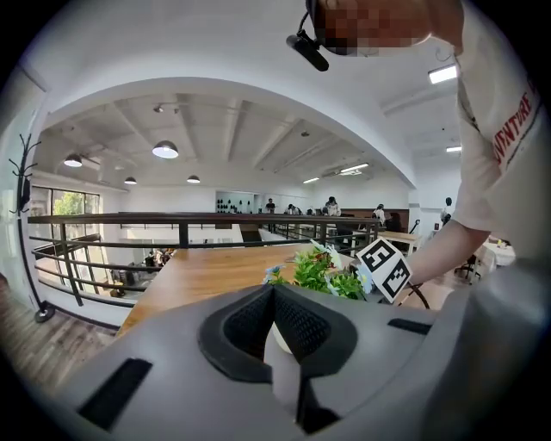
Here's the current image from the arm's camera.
Input: In this picture, how far from the camera is point <384, 198>, in feet? Round it.
Output: 14
Input: So how far away from us is point <321, 201> in this picture, in feet? Round it.
Output: 20
Input: Distance from camera: which is greater, point <180, 127> or point <328, 185>?
Output: point <328, 185>
Input: Tell which is farther away: point <178, 135> or point <258, 270>.
Output: point <178, 135>
Input: Let me know the depth of point <299, 133>. I need it in feet. Round it.
Output: 12
